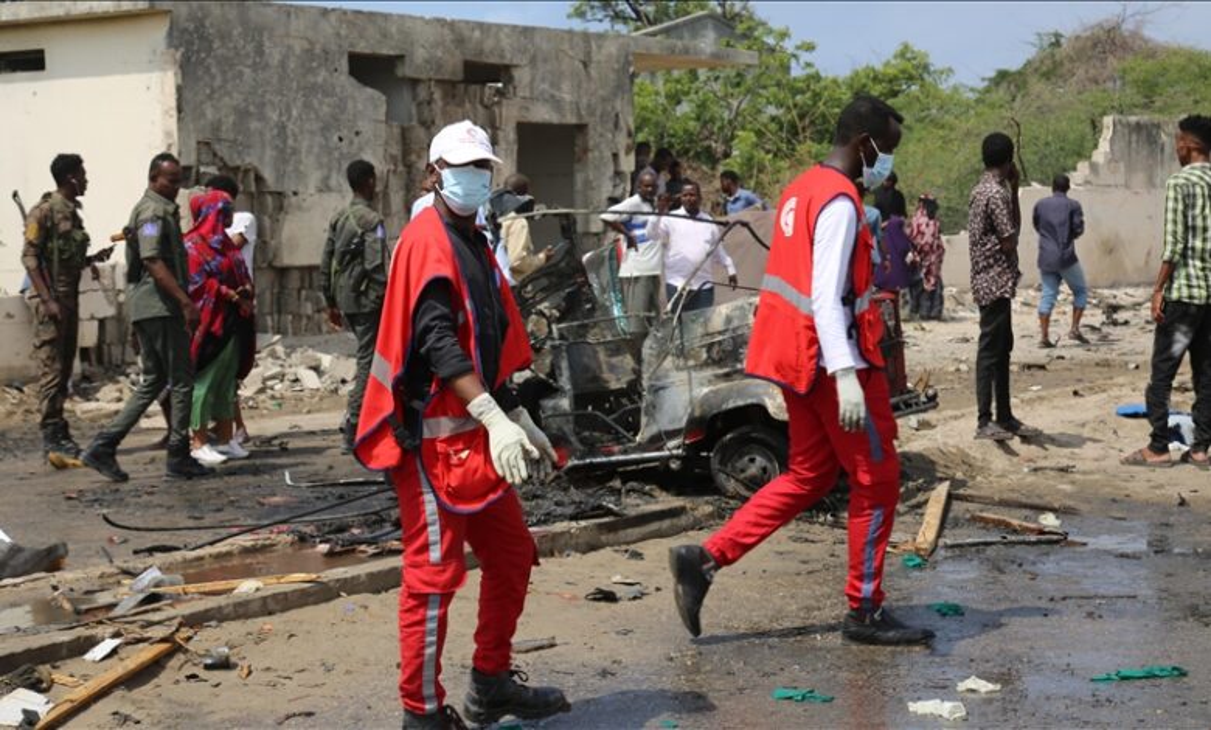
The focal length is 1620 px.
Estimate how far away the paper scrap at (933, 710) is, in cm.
512.1
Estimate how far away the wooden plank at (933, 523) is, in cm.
799.6
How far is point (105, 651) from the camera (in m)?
5.660
